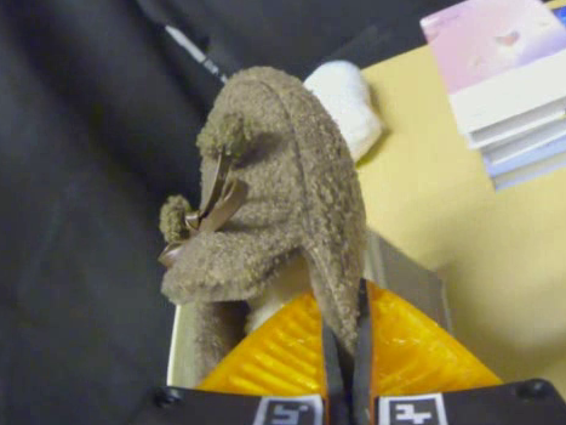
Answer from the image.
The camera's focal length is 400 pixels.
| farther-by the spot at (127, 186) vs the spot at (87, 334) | 0.102 m |
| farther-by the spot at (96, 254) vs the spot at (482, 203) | 0.157 m |
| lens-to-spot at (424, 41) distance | 0.700 m |
